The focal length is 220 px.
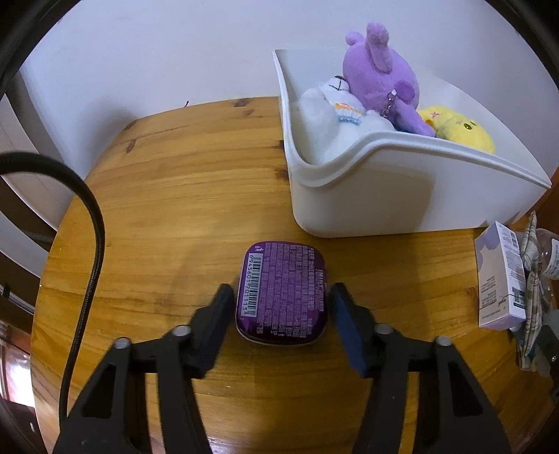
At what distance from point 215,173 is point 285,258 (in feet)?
0.37

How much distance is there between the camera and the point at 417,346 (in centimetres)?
6.4

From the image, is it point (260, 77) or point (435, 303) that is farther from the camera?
point (260, 77)

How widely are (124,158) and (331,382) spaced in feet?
1.03

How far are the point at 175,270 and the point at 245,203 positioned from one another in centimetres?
7.2

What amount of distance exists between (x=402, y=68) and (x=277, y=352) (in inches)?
8.71

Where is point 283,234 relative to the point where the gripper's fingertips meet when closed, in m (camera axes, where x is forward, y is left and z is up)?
(0.016, -0.003, 0.034)

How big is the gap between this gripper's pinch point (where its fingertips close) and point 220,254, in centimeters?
4.5

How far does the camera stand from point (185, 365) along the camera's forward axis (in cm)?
6.0

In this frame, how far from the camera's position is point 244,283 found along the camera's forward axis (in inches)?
4.32

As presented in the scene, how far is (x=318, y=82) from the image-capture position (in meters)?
0.23

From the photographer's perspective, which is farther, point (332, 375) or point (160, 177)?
point (160, 177)

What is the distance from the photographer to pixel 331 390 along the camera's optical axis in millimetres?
90

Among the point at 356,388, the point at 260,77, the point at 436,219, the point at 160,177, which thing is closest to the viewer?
the point at 356,388

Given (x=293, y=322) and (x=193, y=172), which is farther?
(x=193, y=172)

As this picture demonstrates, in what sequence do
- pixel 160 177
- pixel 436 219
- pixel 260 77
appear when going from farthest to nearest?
1. pixel 260 77
2. pixel 160 177
3. pixel 436 219

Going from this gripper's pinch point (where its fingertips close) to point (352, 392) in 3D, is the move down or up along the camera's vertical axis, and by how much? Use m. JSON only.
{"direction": "down", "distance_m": 0.052}

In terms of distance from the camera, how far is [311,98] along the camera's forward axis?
5.03 inches

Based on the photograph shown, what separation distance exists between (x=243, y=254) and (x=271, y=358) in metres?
0.07

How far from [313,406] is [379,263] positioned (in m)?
0.10

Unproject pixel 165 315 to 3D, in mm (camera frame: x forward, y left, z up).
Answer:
(115, 72, -52)

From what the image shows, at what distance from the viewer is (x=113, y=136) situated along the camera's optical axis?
29.6cm

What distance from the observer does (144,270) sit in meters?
0.13

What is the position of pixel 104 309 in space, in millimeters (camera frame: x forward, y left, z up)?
(113, 130, -57)

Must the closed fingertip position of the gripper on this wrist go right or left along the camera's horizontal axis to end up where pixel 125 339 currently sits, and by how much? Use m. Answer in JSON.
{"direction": "left", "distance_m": 0.062}

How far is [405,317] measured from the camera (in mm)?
109

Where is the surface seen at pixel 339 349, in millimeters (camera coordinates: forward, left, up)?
(102, -34, -64)
